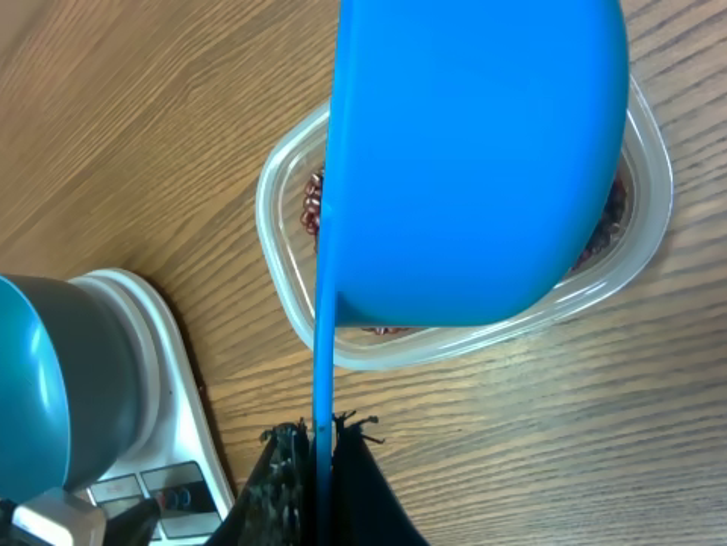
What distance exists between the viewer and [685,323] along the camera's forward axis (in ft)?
0.729

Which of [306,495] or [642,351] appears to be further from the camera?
[642,351]

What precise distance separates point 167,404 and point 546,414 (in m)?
0.251

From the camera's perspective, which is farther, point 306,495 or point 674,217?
point 674,217

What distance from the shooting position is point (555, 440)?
0.250 m

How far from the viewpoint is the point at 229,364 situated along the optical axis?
1.131ft

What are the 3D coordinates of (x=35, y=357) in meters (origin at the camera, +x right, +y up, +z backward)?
(-0.267, -0.069, -0.381)

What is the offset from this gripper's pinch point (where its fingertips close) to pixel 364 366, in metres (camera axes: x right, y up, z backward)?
(0.007, -0.006, -0.119)

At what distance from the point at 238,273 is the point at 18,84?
0.328 m

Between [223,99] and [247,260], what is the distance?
0.369 feet

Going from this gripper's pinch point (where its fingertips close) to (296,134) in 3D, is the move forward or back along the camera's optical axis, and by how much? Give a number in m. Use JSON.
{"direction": "forward", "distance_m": 0.126}

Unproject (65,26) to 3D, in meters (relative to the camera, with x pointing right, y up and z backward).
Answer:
(-0.261, 0.216, -0.410)

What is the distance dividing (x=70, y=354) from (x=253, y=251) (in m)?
0.128

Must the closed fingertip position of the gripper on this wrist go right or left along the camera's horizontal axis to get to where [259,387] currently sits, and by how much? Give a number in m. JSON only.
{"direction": "left", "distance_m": 0.065}

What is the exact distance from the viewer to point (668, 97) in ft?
0.718

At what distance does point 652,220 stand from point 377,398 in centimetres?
17.9

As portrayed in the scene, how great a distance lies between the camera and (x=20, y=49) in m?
0.444

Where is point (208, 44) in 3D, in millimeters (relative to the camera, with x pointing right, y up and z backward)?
(-109, 160, -336)

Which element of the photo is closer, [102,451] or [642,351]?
[642,351]

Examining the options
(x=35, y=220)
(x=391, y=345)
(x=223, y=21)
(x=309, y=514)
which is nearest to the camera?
(x=309, y=514)

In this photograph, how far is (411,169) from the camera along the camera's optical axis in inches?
2.77

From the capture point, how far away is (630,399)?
23.3 cm

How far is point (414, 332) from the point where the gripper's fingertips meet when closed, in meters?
0.120

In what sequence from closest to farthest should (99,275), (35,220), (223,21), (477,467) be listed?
1. (477,467)
2. (223,21)
3. (99,275)
4. (35,220)

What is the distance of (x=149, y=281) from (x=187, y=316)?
48mm

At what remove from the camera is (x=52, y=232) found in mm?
437

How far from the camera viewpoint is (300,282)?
0.761 feet
